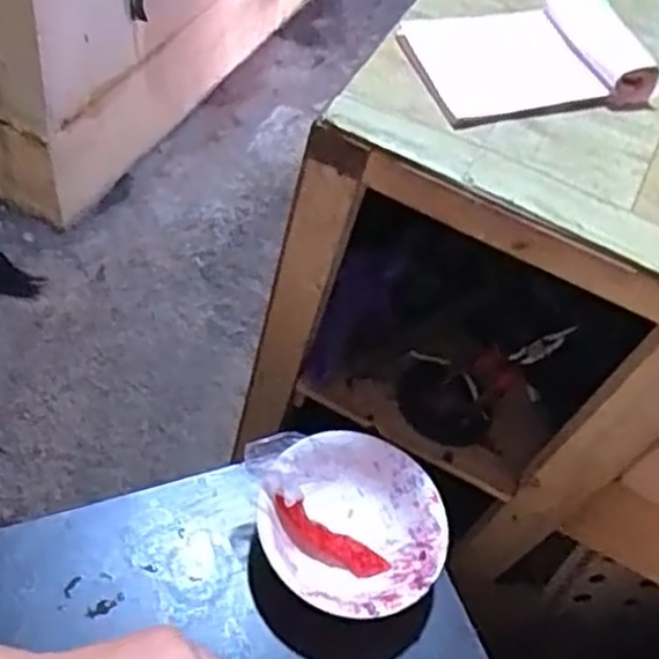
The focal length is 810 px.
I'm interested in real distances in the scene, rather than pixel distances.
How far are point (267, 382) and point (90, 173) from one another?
3.321ft

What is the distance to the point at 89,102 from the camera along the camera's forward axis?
153.2 centimetres

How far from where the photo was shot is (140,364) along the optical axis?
1531 mm

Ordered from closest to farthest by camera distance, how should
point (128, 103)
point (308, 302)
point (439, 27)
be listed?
point (439, 27) → point (308, 302) → point (128, 103)

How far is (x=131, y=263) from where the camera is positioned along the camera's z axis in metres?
1.663

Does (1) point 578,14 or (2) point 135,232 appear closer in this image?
(1) point 578,14

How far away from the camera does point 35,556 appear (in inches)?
25.67

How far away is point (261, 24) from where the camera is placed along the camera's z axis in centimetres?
208.9

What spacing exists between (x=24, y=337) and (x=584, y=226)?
123.4 cm

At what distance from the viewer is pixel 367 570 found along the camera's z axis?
69.5 cm

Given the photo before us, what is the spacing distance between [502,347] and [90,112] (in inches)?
42.10

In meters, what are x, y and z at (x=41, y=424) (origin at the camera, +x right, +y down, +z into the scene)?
(-0.538, 0.178, 1.452)

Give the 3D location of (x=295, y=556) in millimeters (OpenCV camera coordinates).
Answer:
(-31, 191, 685)

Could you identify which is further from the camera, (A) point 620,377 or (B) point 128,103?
(B) point 128,103

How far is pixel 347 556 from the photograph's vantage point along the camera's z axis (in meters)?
0.698

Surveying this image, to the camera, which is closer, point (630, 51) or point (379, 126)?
point (379, 126)

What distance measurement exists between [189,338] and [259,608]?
36.51 inches

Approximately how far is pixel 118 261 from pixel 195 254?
167 mm

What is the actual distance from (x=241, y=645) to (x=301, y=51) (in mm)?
1769

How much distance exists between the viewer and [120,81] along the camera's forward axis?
1577 mm

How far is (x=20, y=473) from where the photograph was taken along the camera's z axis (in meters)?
1.403

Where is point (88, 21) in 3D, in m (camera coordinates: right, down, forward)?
(-0.430, -0.547, 1.391)

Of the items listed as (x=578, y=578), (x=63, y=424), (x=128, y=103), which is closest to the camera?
(x=578, y=578)
